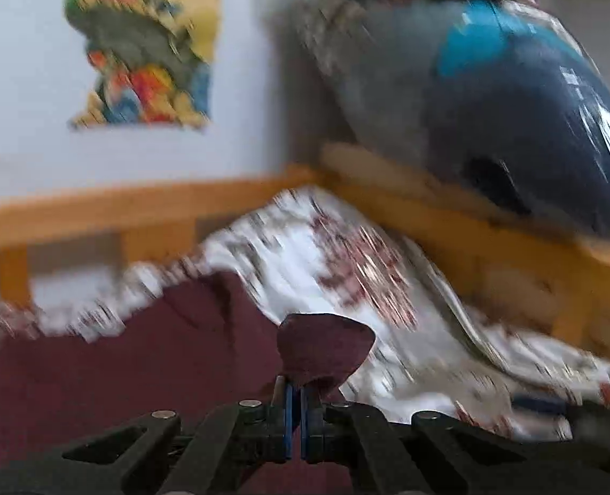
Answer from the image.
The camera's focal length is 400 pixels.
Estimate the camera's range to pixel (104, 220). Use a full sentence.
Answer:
Pixel (104, 220) appears at a camera distance of 48.5 cm.
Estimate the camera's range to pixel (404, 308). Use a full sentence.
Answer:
Pixel (404, 308) appears at a camera distance of 50.6 cm.
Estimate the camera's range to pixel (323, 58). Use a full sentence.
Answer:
Pixel (323, 58) appears at a camera distance of 59.3 cm.
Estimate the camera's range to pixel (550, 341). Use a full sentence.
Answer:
Pixel (550, 341) appears at a camera distance of 44.9 cm.
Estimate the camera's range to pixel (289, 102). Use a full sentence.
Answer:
Pixel (289, 102) appears at a camera distance of 72.1 cm.
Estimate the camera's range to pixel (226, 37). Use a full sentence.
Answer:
Pixel (226, 37) appears at a camera distance of 59.7 cm.
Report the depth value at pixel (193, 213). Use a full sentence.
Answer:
Measured from the camera, pixel (193, 213) is 57.5 cm away.
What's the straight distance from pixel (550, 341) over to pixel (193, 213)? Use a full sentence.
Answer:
In the real scene, pixel (550, 341) and pixel (193, 213) are separated by 53.4 cm, point to point.
